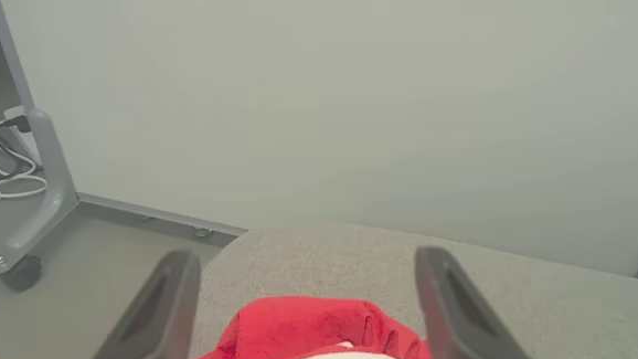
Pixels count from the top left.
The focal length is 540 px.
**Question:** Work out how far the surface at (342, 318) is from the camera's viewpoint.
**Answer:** 27.5 cm

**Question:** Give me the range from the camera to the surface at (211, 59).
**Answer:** 72.1 cm

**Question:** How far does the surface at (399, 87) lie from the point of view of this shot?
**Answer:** 67.5 cm

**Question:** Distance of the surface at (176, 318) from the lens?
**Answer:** 8.7 cm

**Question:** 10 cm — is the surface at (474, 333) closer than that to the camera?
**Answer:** yep

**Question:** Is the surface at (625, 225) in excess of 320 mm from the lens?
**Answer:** yep

